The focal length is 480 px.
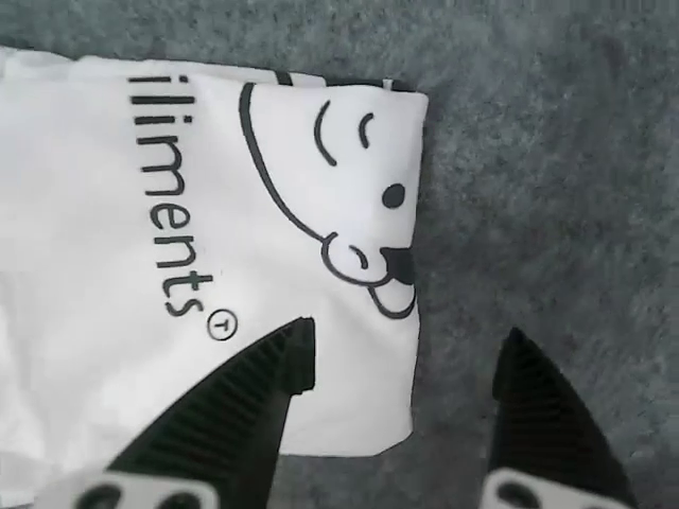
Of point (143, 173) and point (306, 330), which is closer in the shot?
point (306, 330)

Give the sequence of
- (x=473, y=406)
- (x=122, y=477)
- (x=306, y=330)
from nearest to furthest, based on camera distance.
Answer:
(x=122, y=477) < (x=306, y=330) < (x=473, y=406)

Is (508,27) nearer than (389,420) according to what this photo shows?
Yes

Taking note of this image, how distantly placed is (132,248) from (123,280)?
0.49 inches

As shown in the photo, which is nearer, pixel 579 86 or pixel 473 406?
pixel 579 86

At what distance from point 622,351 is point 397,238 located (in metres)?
0.12

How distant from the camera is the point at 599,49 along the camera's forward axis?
0.19 m

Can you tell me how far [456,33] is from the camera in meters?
0.18

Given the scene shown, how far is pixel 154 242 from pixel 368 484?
143mm

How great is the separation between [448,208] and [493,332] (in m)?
0.06

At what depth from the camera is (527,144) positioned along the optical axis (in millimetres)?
193

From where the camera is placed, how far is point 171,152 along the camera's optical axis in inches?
6.67

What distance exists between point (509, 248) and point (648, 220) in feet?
0.21

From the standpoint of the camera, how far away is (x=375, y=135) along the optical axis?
0.576 feet

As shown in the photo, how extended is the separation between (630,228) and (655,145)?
0.117 ft

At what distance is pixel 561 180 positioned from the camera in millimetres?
198

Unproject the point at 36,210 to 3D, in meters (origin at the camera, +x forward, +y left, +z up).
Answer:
(0.167, 0.109, 0.016)

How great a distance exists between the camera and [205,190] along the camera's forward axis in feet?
0.57

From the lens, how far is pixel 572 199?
0.660 feet

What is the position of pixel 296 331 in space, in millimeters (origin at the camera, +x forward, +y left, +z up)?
(123, 14, -20)

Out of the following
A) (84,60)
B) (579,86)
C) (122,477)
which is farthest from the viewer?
(579,86)

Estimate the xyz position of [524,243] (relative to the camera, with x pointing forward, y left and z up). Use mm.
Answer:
(202, -74, 5)

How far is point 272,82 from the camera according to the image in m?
0.17
